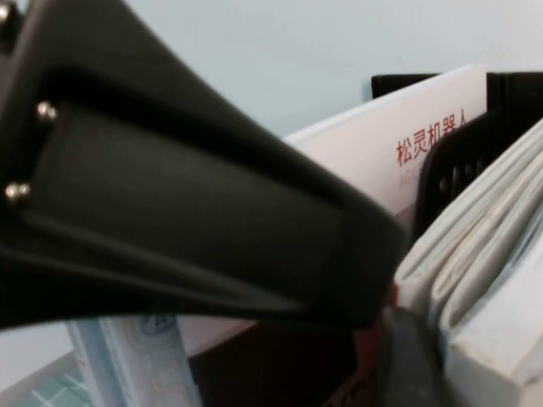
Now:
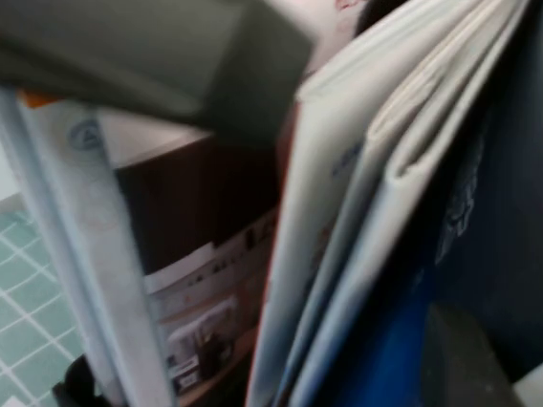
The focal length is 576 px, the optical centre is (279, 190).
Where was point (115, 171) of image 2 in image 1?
[188, 359]
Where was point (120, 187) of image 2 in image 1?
[193, 376]
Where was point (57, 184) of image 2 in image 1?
[127, 375]
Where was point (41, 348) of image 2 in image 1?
out of view
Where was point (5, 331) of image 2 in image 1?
out of view
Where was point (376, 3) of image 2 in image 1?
[437, 154]
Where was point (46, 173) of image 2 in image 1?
[114, 363]
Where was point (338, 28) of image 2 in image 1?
[403, 180]
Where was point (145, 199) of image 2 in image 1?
[220, 385]
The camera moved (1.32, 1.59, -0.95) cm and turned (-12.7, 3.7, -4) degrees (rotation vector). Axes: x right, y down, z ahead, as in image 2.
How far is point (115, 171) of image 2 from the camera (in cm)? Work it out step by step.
Match in image 1: (188, 359)
Lens distortion: small
Without the rotation = (188, 359) rotated by (12.7, -3.7, 4) degrees = (147, 220)
Parallax in y = 220 - 171 = 49 px
Pixels from centre = 220 - 190 = 30 px
Depth = (focal length * move down - pixels from centre * move ahead) / parallax = (576 * 1.59 - 30 * (-0.95)) / 49 = (915.84 - (-28.5)) / 49 = 944.34 / 49 = 19.3 cm
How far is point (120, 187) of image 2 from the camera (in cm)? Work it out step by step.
Match in image 1: (193, 376)
Lens distortion: small
Without the rotation = (193, 376) rotated by (12.7, -3.7, 4) degrees = (151, 236)
Parallax in y = 236 - 187 = 49 px
Pixels from centre = 236 - 190 = 46 px
Depth = (focal length * move down - pixels from centre * move ahead) / parallax = (576 * 1.59 - 46 * (-0.95)) / 49 = (915.84 - (-43.7)) / 49 = 959.54 / 49 = 19.6 cm
